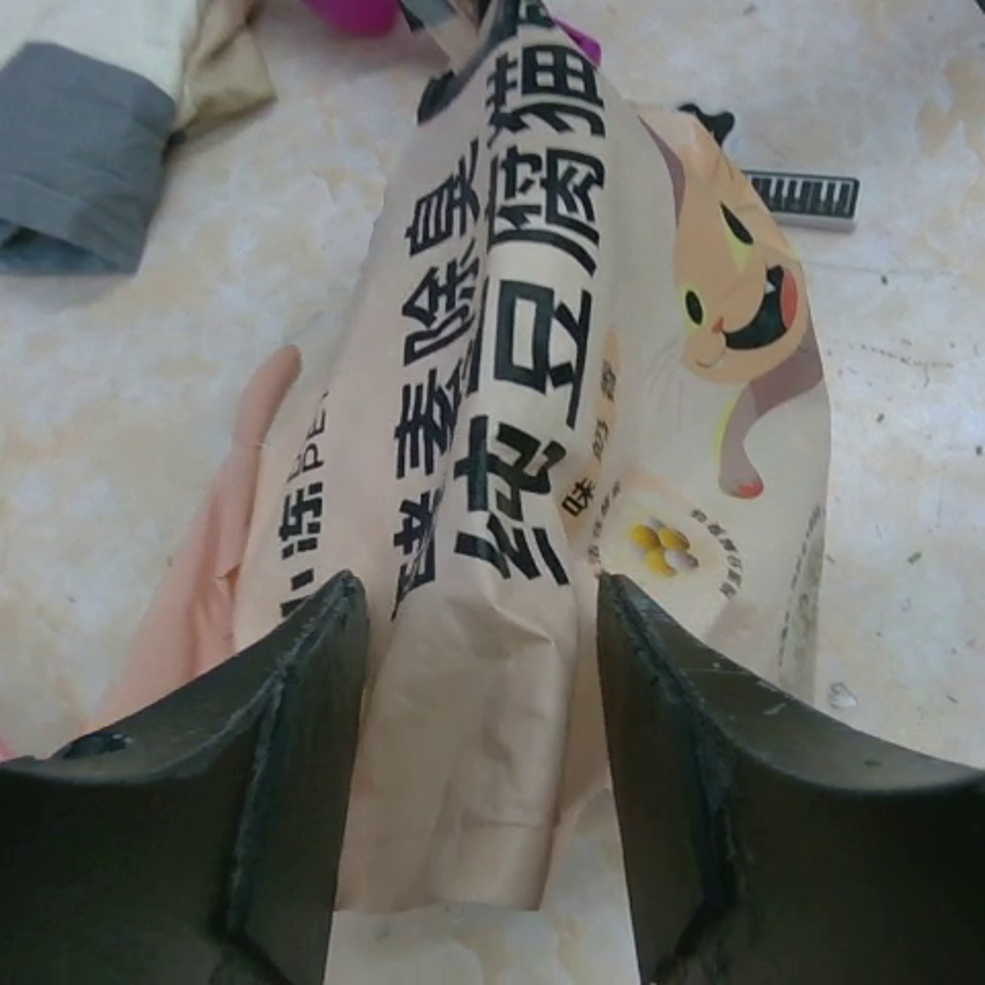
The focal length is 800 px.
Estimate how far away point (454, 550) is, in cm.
12.6
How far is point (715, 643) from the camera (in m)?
0.168
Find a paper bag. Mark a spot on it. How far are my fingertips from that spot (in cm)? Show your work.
Where the fingertips would meet: at (485, 597), depth ≈ 14.9 cm
Paper bag: at (573, 388), depth ≈ 14.0 cm
Ahead = object depth - fingertip depth = 14.0 - 14.9 = -0.9 cm
Right of the fingertips ≈ 1.5 cm
Down from the fingertips ≈ -3.7 cm
Distance = √(ahead² + right² + down²) = √((-0.9)² + 1.5² + (-3.7)²) = 4.1 cm
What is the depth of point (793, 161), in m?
0.343
